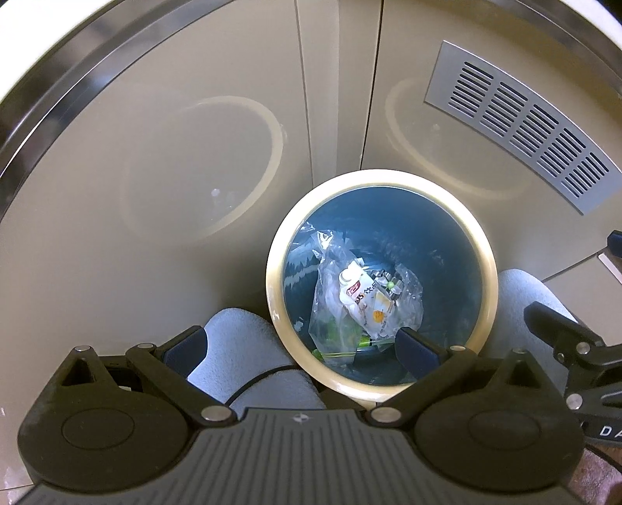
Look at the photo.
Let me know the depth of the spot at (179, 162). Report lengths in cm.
17.5

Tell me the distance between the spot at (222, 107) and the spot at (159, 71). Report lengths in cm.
6.5

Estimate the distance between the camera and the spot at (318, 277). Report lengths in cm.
41.4

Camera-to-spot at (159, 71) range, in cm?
11.7

